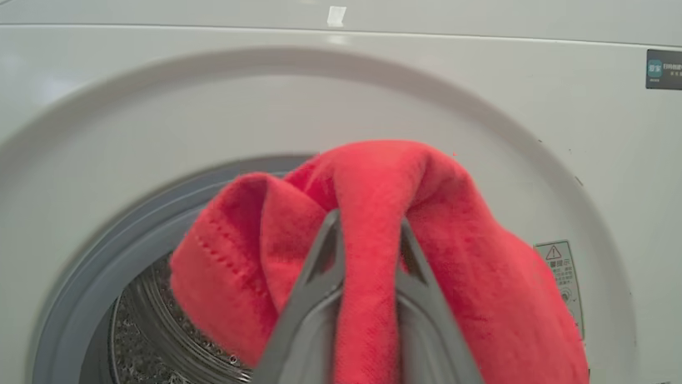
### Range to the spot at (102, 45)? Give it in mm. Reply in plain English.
Its depth is about 208 mm.

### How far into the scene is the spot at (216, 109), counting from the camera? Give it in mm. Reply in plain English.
Depth: 226 mm.

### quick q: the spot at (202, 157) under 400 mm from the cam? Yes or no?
Yes.

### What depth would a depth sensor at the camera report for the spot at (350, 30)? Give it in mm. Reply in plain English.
It's 216 mm away.

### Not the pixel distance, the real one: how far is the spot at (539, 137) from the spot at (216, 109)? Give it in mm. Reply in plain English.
I get 186 mm.

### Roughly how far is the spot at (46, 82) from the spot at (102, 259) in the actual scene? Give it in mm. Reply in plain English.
Best guess: 98 mm.

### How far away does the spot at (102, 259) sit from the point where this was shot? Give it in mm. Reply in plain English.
Looks like 236 mm.

